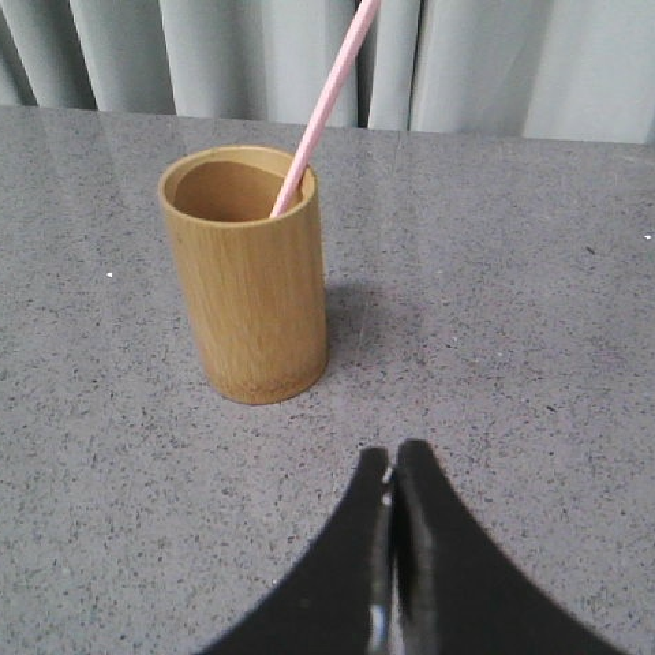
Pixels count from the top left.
From fingertips to the thin pink chopstick located at x=326, y=104, what's the distance?
[a] 22.4 inches
[b] 10.5 inches

b

How far is the tan bamboo cylinder holder located at x=244, y=280 displaced sideways from the gripper fingers?
[a] right 3.1 inches
[b] left 3.1 inches

b

Estimate depth: the tan bamboo cylinder holder located at x=244, y=280.
[a] 13.2 inches
[b] 8.8 inches
[c] 5.9 inches

a

